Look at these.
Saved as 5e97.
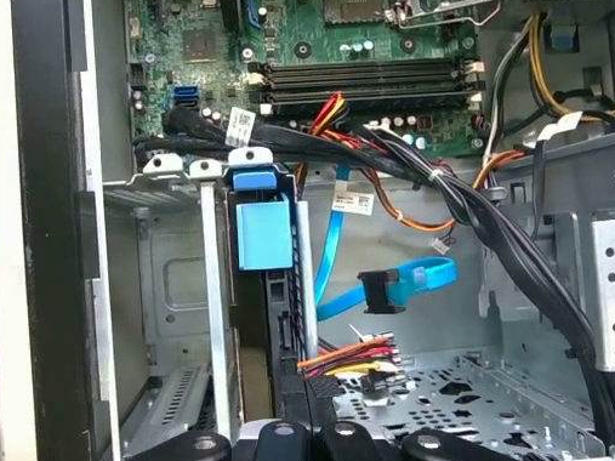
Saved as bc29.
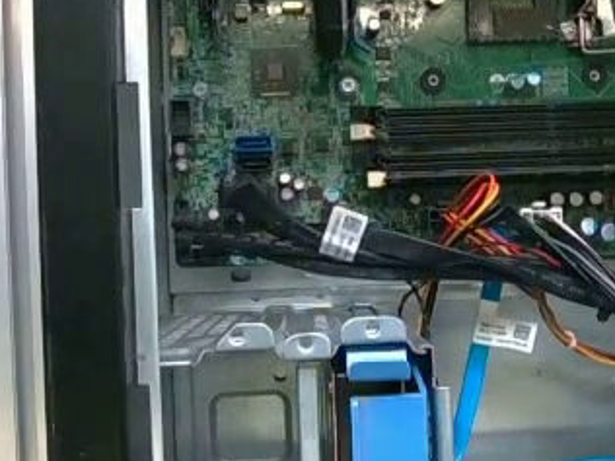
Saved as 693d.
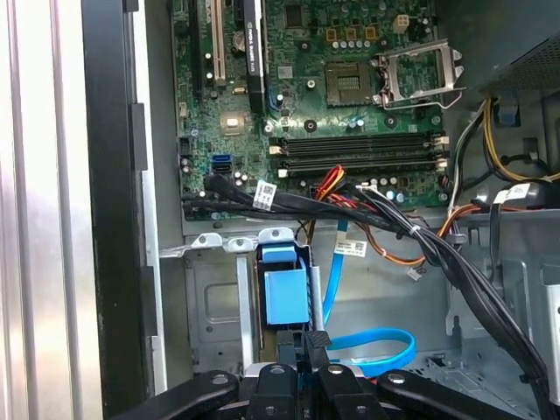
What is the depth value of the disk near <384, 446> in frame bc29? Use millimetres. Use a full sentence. The disk near <384, 446> in frame bc29 lies at roughly 208mm from the camera.
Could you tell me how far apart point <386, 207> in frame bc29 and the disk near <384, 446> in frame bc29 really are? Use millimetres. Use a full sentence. The actual distance between point <386, 207> in frame bc29 and the disk near <384, 446> in frame bc29 is close to 155mm.
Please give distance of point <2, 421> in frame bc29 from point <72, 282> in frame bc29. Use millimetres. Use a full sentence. In the real scene, point <2, 421> in frame bc29 and point <72, 282> in frame bc29 are separated by 210mm, point to point.
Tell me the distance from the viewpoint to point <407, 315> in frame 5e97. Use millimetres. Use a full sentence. From where the picture was taken, point <407, 315> in frame 5e97 is about 358mm away.
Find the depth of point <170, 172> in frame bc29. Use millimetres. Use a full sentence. The range from the camera to point <170, 172> in frame bc29 is 348mm.
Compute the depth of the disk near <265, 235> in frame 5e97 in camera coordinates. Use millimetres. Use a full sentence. From where the picture was taken, the disk near <265, 235> in frame 5e97 is about 189mm away.
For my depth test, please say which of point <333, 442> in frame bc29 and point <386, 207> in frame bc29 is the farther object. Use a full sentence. Comparing point <333, 442> in frame bc29 with point <386, 207> in frame bc29, the object at greater depth is point <386, 207> in frame bc29.
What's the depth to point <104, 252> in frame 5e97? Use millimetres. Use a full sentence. From where the picture was taken, point <104, 252> in frame 5e97 is about 173mm away.
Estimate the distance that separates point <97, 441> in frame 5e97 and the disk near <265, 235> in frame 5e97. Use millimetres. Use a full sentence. The distance from point <97, 441> in frame 5e97 to the disk near <265, 235> in frame 5e97 is 96mm.
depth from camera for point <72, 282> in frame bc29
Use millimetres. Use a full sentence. Point <72, 282> in frame bc29 sits 190mm from the camera.
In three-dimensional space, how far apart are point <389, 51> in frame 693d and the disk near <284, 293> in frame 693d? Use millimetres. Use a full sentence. The actual distance between point <389, 51> in frame 693d and the disk near <284, 293> in frame 693d is close to 260mm.
